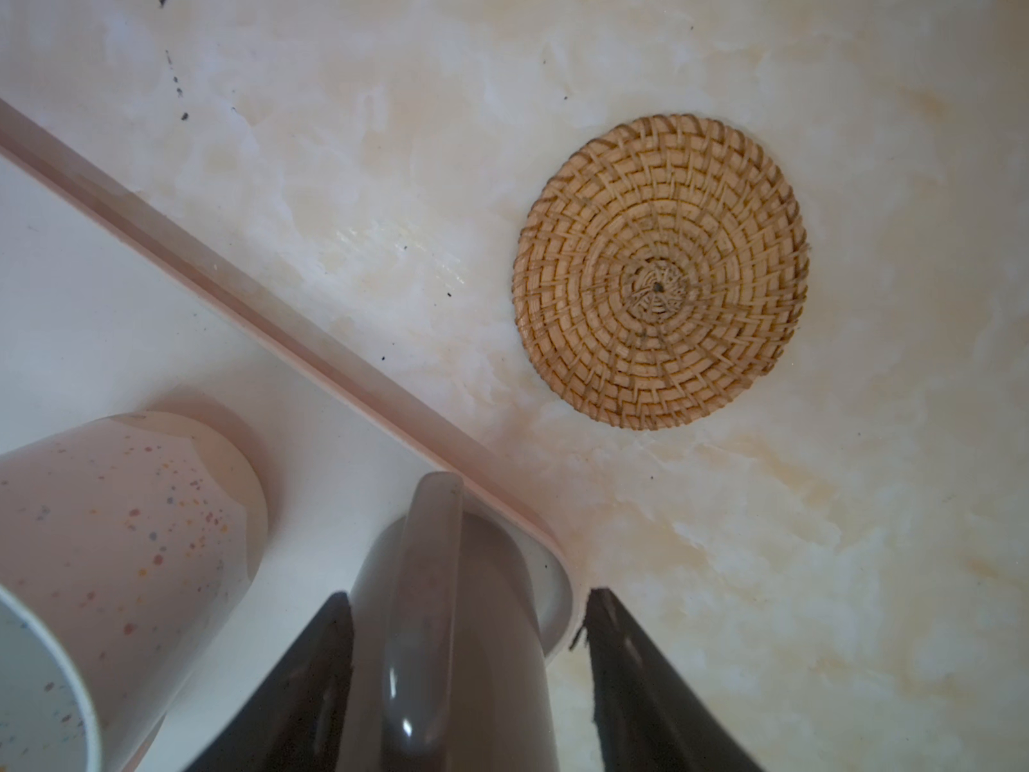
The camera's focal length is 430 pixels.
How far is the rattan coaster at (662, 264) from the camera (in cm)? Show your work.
Actual span ≈ 10.6 cm
Edges: (570, 157), (748, 385)
Apparent span = √((748 - 570)² + (385 - 157)²) = 289 px
Depth = focal length · actual span / apparent span = 430 · 10.6 / 289 = 15.8 cm
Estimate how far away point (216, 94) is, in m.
0.161
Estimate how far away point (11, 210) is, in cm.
16.9
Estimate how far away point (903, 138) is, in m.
0.154
